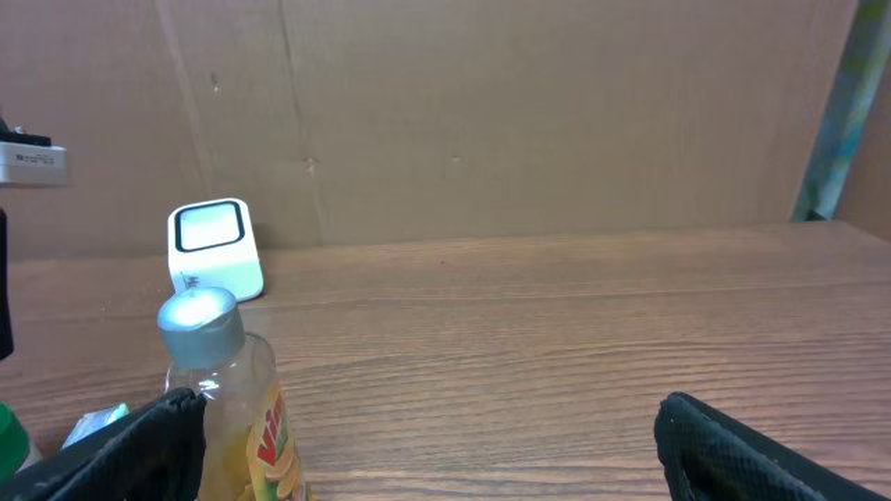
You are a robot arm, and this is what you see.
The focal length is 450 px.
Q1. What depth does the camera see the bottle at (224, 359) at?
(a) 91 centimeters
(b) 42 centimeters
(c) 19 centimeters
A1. c

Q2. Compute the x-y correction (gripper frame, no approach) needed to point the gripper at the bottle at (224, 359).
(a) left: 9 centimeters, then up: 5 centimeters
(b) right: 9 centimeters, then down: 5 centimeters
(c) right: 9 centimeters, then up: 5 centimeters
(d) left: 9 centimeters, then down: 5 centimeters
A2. d

